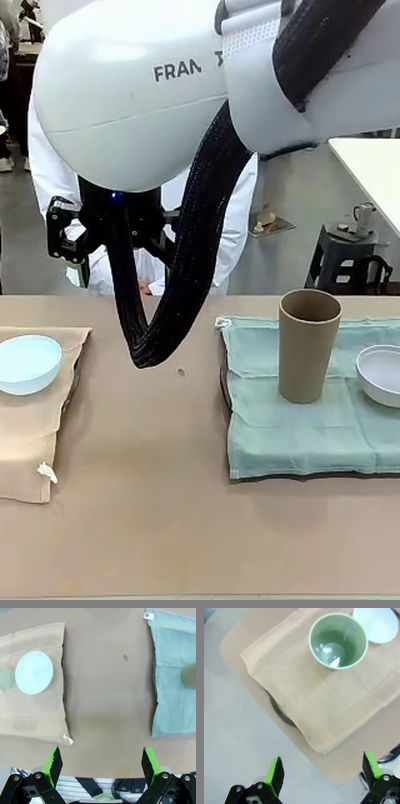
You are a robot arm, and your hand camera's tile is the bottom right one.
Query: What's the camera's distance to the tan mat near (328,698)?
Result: The tan mat near (328,698) appears at a camera distance of 36.6 centimeters.
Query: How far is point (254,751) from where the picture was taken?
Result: Looking through the camera, point (254,751) is about 142.3 centimeters away.
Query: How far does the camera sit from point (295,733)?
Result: The range from the camera to point (295,733) is 40.2 centimeters.
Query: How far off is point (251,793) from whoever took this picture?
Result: In this image, the depth of point (251,793) is roughly 8.7 centimeters.
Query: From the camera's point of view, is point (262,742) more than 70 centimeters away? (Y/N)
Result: Y.
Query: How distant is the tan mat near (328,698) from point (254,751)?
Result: The direct distance between point (254,751) and the tan mat near (328,698) works out to 128.4 centimeters.
